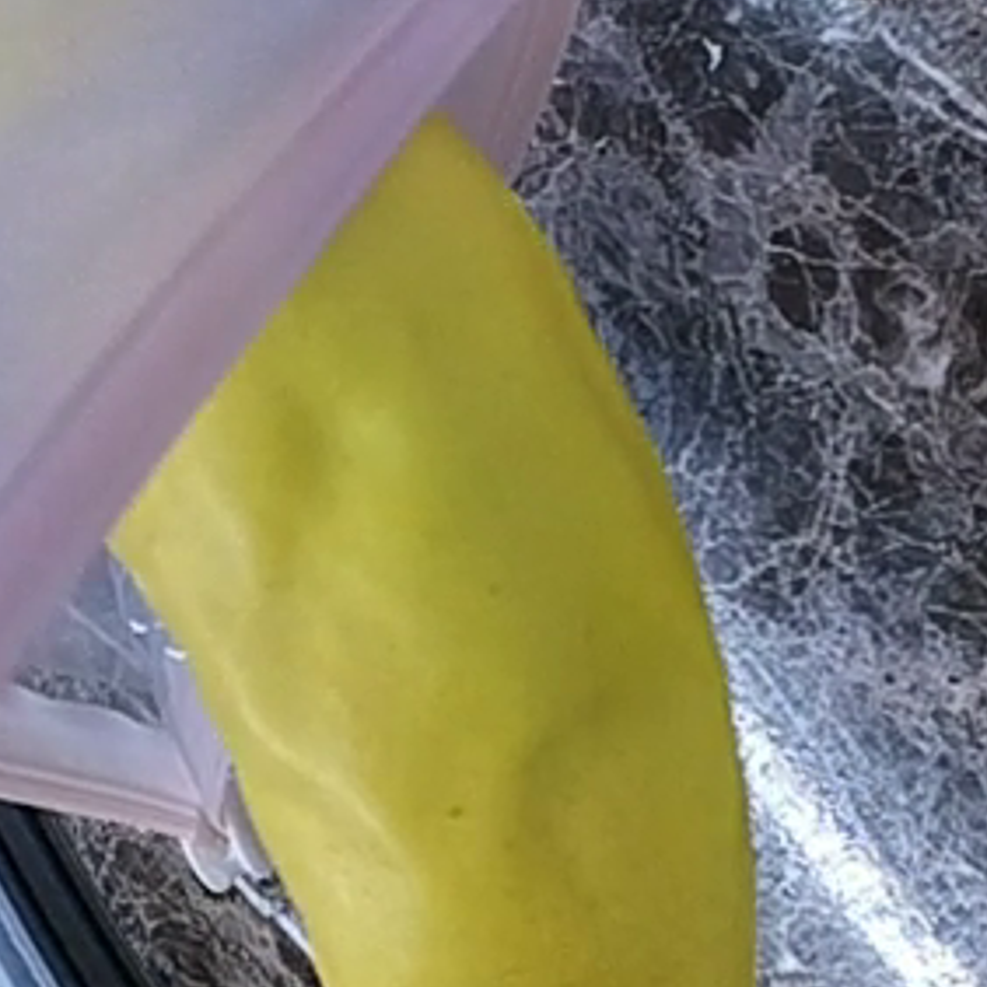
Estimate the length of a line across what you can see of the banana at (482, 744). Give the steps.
Real size: about 2.9 cm
Edge pixels: (262, 832), (714, 652)
Size in pixels = sqrt((714 - 262)^2 + (832 - 652)^2) = 487 px
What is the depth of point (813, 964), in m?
0.225
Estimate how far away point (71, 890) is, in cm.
36.6
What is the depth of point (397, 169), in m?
0.065
